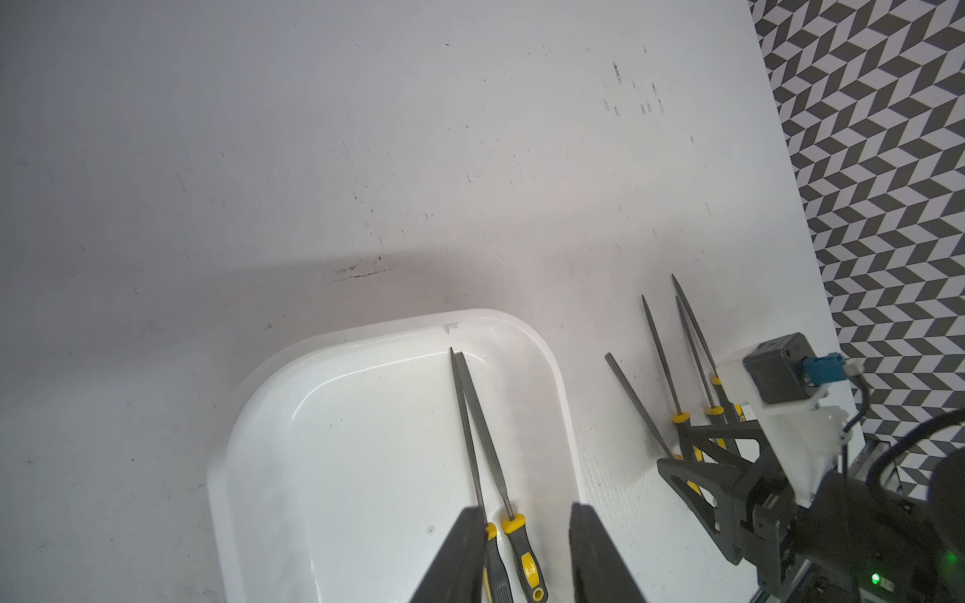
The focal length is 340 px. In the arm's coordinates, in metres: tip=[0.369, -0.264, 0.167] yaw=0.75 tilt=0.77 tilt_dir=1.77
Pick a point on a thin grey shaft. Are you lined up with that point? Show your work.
Thin grey shaft: at (460, 359)
Spot straight below the gripper: (398, 429)
Error right in the image ≈ 0.044 m
Error up in the image ≈ 0.045 m
Image right, in the arm's axes = (cos(yaw), sin(yaw)) = (cos(0.75), sin(0.75)) = (0.732, 0.682)
Image up, in the arm's axes = (-sin(yaw), cos(yaw)) = (-0.682, 0.732)
Move = error right * image right + error up * image up = 0.044 * (0.732, 0.682) + 0.045 * (-0.682, 0.732) = (0.002, 0.063) m
New position = tip + move = (0.369, -0.264) + (0.002, 0.063) = (0.371, -0.201) m
Distance to move = sqrt(0.002^2 + 0.063^2) = 0.063 m
Lined up (within 0.02 m)? 0.063 >= 0.02, so no
